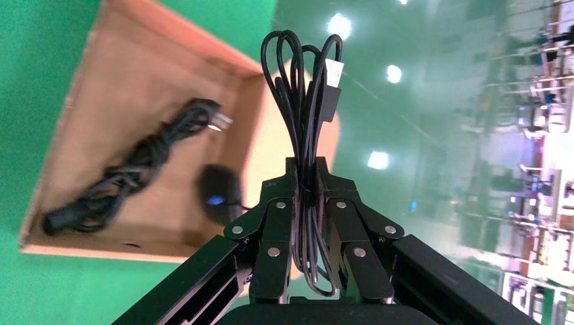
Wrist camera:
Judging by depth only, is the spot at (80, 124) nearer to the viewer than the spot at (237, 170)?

yes

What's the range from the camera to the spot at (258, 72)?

roughly 36.0 cm

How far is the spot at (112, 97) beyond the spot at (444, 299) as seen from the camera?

roughly 20.3 cm

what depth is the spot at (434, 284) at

roughly 8.1 cm

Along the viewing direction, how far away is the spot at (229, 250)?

roughly 9.2 cm

